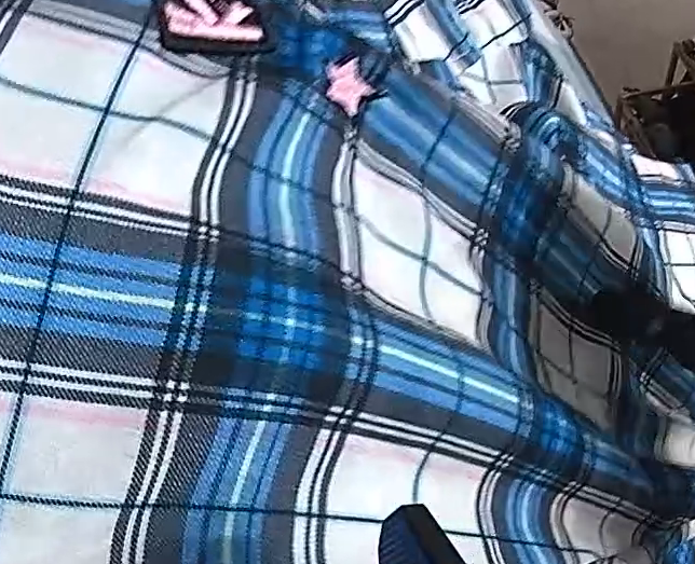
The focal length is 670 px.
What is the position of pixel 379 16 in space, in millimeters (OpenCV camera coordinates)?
(17, -105, 254)

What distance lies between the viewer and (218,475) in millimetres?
120

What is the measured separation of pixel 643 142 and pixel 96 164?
150.8cm

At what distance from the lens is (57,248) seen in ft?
0.368

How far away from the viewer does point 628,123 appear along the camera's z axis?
1.453m

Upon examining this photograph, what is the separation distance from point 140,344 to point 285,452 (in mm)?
36

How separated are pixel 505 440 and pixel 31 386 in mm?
122

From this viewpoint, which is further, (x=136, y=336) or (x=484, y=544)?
(x=484, y=544)

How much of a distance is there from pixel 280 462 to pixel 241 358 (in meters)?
0.022

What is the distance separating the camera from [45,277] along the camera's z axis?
4.31 inches

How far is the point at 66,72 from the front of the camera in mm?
125

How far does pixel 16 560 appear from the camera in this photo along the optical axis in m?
0.095

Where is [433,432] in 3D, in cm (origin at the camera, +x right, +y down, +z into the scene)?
(2.1, 3.5, 15.7)

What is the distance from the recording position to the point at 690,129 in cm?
135.1

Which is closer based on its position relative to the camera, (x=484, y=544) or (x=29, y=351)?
(x=29, y=351)

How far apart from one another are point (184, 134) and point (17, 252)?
46 millimetres

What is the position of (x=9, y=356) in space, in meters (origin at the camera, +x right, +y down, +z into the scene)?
(-0.057, 0.012, 0.102)

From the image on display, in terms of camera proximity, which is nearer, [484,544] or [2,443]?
[2,443]

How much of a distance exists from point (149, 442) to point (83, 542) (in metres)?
0.022

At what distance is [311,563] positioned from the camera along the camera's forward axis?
0.413ft

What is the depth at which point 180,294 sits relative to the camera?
4.85 inches
